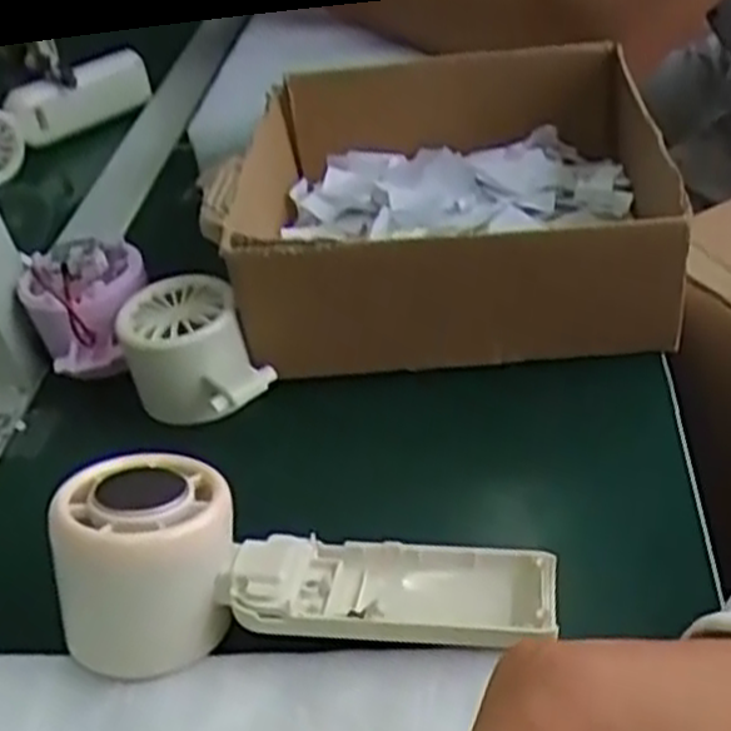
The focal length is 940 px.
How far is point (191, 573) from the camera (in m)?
0.297
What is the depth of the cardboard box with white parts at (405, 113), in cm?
48.8
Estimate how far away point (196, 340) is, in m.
0.402
